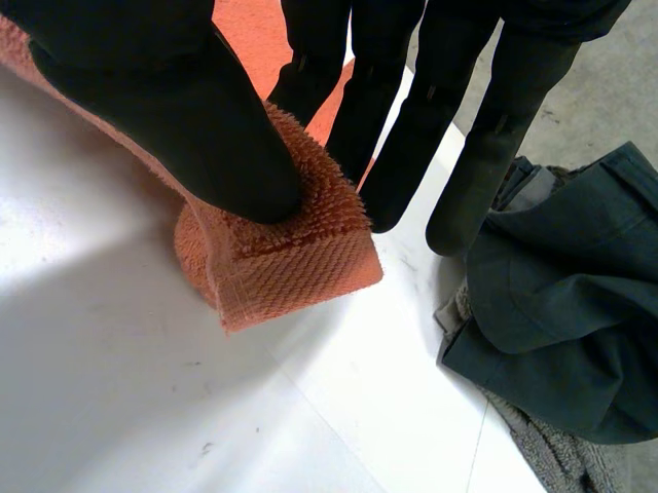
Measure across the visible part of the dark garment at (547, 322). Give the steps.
Real span ≈ 18.9 cm
Edge pixels: (547, 166), (547, 423)
Span in pixels = 423 - 166 = 257 px
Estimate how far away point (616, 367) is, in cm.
23.7
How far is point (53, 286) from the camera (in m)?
0.156
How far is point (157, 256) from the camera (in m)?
0.191
